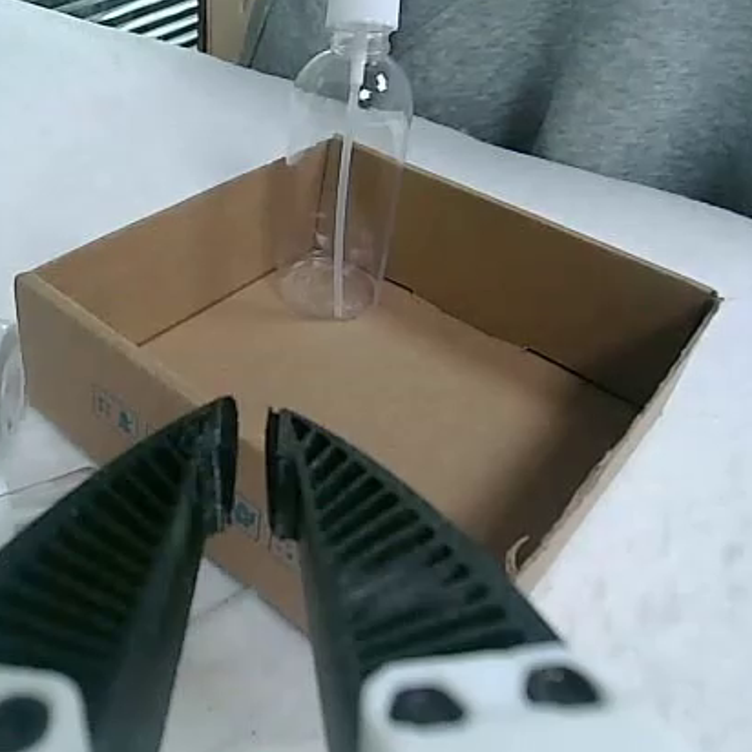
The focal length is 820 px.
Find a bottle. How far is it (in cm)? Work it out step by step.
Location: (351, 92)
Edge pixels: (294, 91), (412, 109)
Size in pixels = sqrt((412 - 294)**2 + (109 - 91)**2) = 119 px
Actual size ~ 4.0 cm
Depth = focal length * actual size / size in pixels = 820 * 4.0 / 119 = 27.6 cm
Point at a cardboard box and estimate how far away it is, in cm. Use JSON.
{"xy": [513, 364], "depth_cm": 30.7}
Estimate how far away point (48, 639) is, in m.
0.085
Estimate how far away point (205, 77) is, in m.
0.508
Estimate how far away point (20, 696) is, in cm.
7.3
